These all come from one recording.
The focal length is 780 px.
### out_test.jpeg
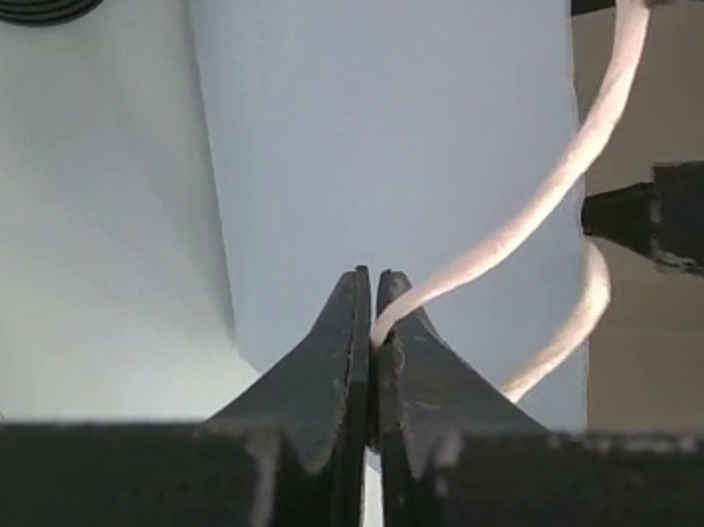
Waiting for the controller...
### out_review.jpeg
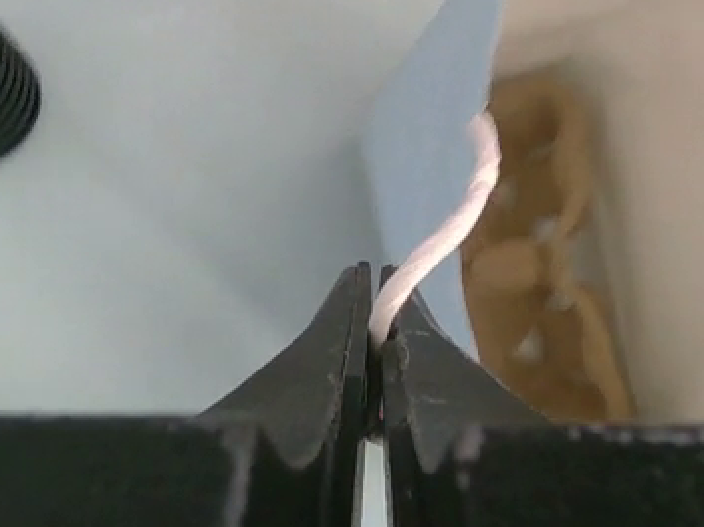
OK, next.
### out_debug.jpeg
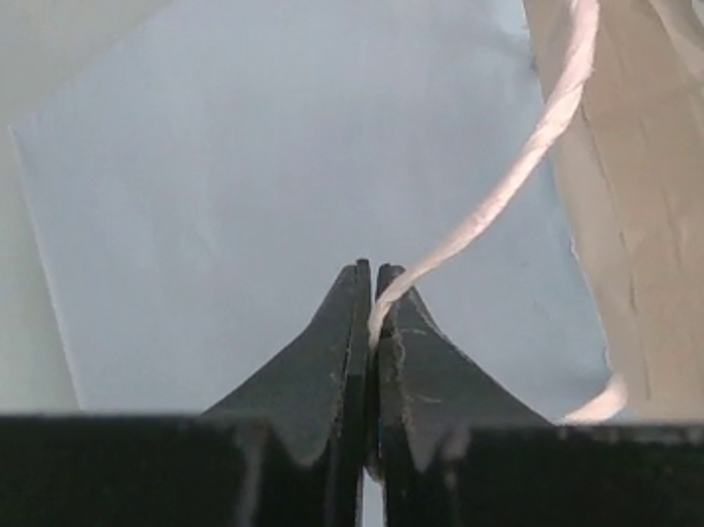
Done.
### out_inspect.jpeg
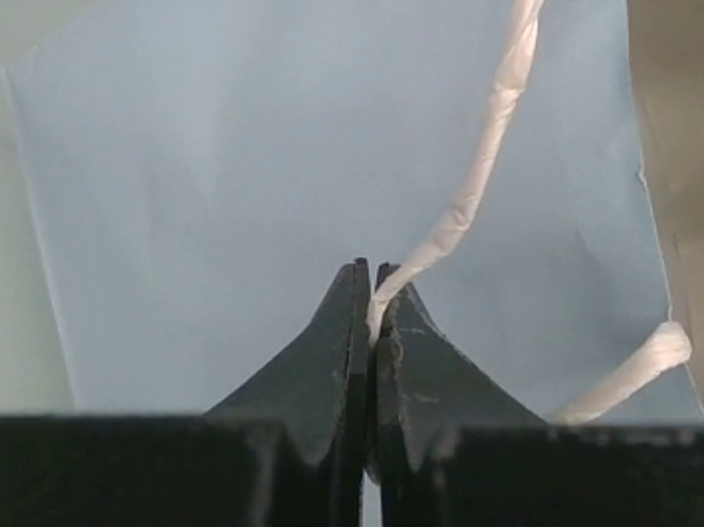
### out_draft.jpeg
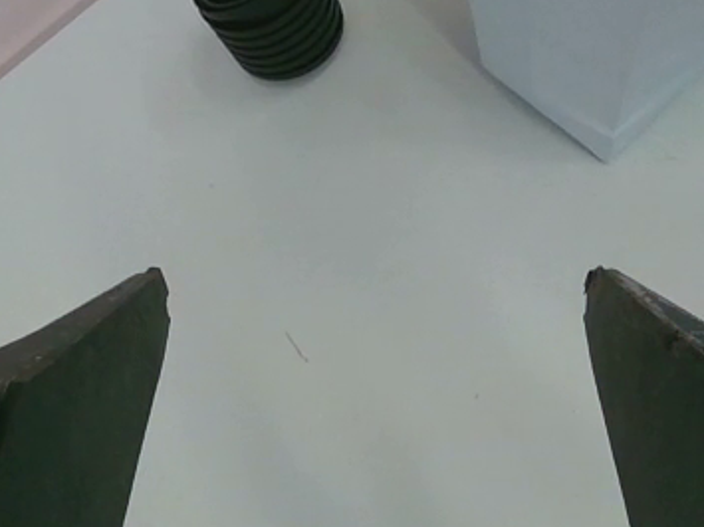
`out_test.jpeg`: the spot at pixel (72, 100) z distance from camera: 39.5 centimeters
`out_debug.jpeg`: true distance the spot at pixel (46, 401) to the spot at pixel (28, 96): 17.3 centimeters
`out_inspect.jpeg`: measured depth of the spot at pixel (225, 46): 26.8 centimeters
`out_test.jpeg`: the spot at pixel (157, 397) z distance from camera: 40.4 centimeters
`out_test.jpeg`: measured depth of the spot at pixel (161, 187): 40.3 centimeters
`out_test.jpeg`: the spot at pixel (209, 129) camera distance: 38.9 centimeters
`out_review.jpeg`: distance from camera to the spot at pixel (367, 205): 49.0 centimeters
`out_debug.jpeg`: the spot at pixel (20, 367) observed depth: 44.9 centimeters
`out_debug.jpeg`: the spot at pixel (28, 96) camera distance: 44.2 centimeters
